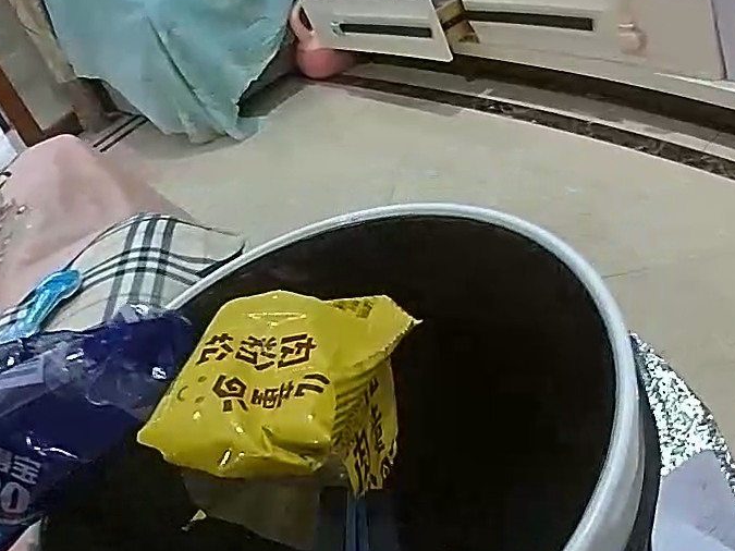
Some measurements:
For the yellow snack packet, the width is 5 centimetres.
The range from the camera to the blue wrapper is 15 centimetres.
